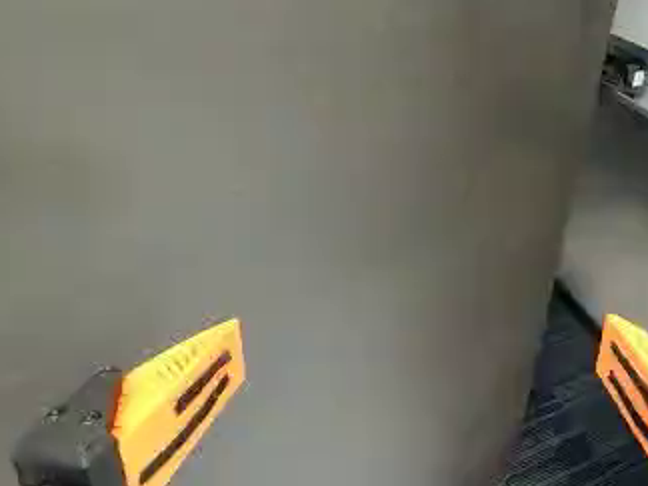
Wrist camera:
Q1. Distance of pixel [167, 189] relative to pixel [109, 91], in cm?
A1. Around 4.9 cm.

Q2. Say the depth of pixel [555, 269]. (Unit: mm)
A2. 555 mm, roughly.

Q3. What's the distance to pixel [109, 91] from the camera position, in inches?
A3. Looks like 7.7 in.

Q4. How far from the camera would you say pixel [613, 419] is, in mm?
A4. It's 995 mm away.

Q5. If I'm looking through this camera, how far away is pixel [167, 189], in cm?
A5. 22.9 cm or so.

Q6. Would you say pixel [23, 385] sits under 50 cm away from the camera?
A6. Yes.

